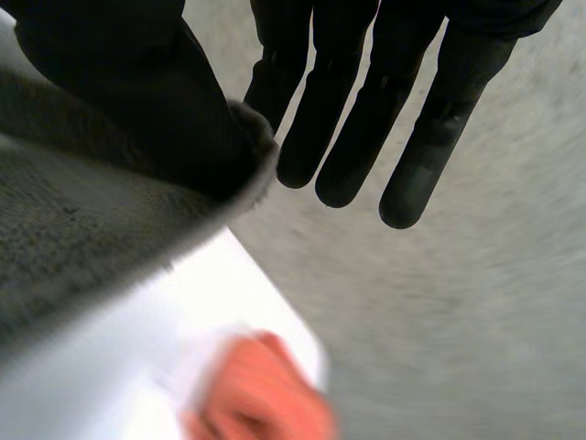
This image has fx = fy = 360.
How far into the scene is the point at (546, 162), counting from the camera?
61.4 cm
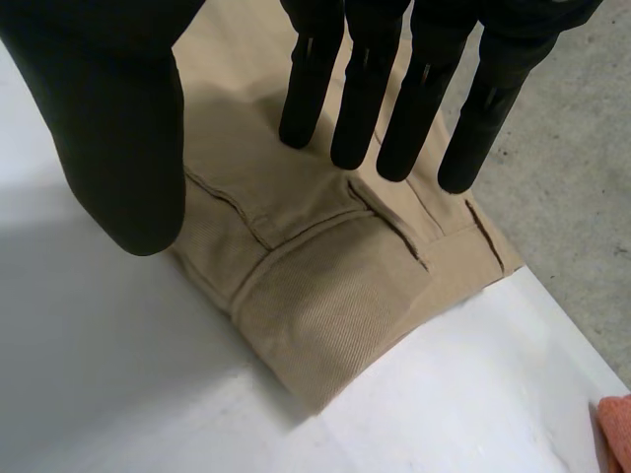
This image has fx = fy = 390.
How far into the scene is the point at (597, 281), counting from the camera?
54.2 cm
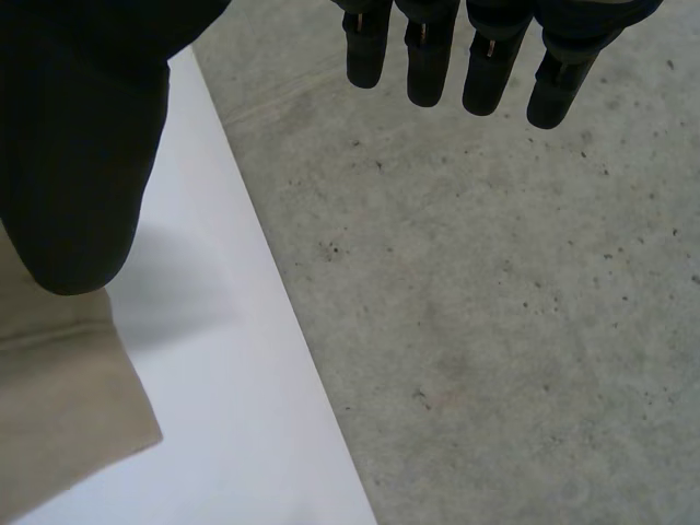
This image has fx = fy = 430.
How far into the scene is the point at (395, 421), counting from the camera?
52.2 cm
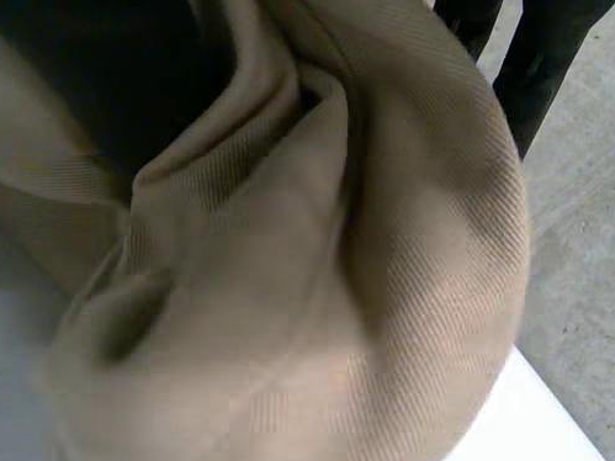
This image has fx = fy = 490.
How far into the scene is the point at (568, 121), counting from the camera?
57.6 cm
